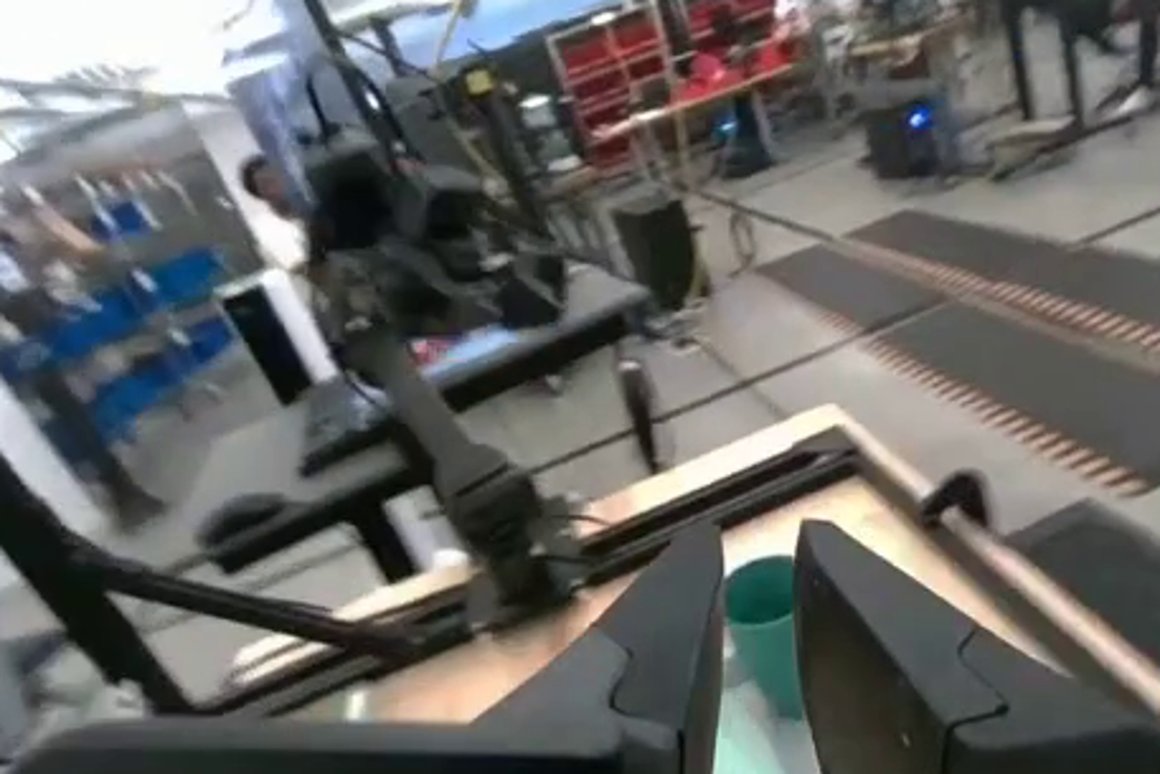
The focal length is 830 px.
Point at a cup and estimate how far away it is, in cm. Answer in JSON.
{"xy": [757, 592], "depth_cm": 61.9}
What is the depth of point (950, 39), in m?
5.39
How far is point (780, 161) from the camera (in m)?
6.12
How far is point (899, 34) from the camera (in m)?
5.43
